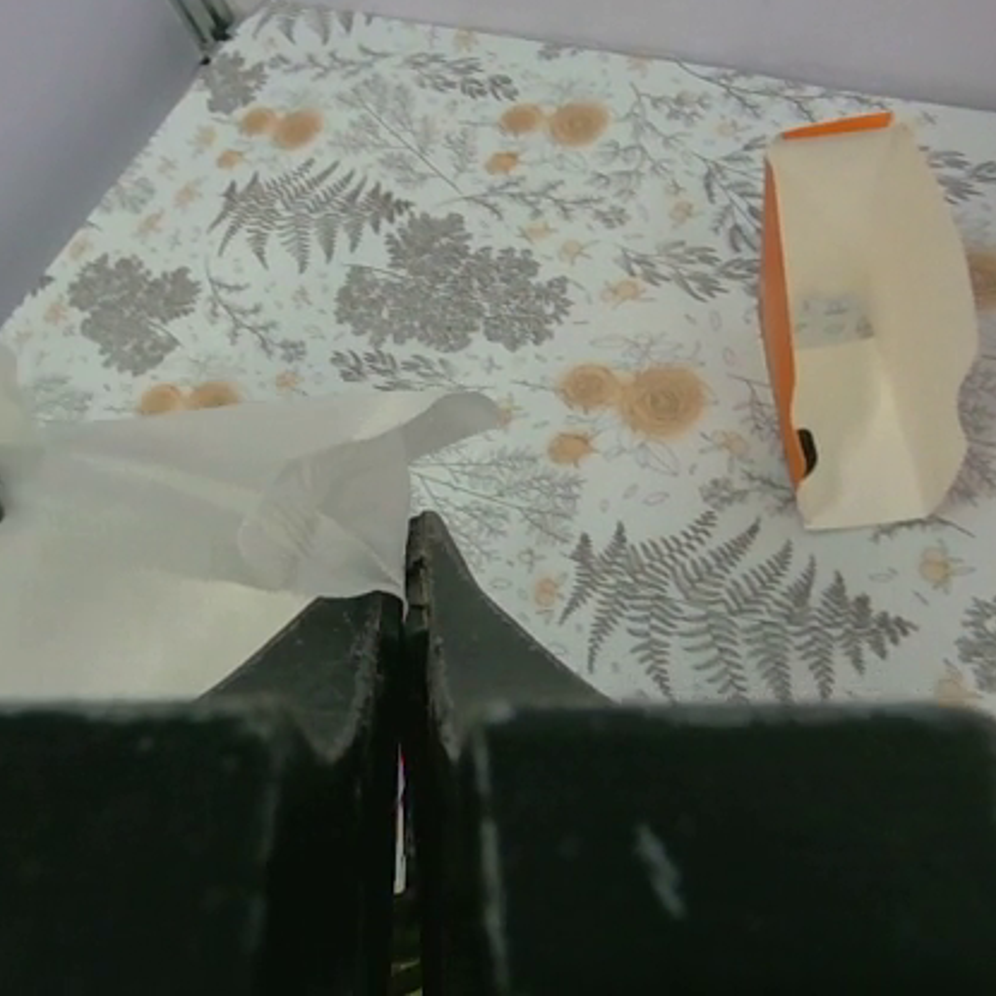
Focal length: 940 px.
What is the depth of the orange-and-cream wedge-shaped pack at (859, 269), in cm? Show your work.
Actual size ≈ 18.5 cm
Edge pixels: (835, 123), (901, 520)
Apparent size = √((901 − 835)² + (520 − 123)²) = 402 px
Distance = focal length × actual size ÷ apparent size = 940 × 18.5 ÷ 402 = 43.3 cm
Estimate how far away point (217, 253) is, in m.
0.669
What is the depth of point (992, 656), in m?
0.400
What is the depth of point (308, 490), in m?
0.147
